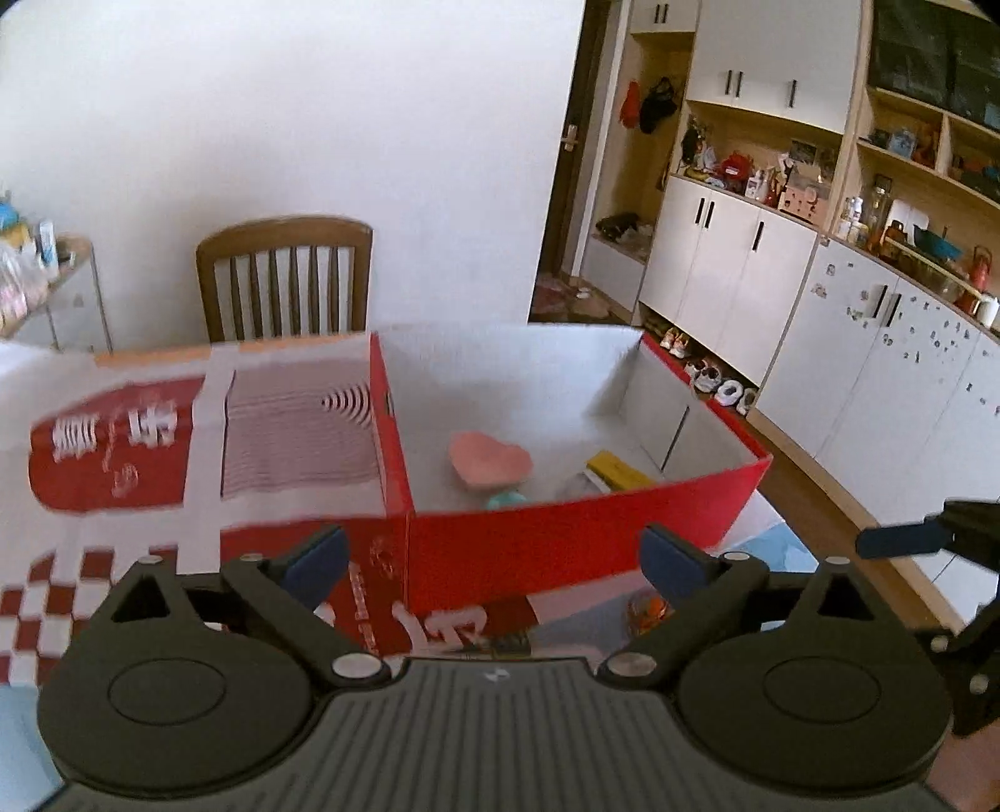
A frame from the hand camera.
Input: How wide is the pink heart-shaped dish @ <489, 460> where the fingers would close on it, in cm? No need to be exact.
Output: Approximately 7 cm.
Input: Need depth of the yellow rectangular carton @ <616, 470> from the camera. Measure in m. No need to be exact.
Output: Approximately 0.40 m.
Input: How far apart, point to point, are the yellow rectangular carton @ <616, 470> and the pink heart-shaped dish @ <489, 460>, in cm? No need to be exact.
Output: Approximately 11 cm.
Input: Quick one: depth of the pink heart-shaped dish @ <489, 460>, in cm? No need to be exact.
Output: Approximately 40 cm.
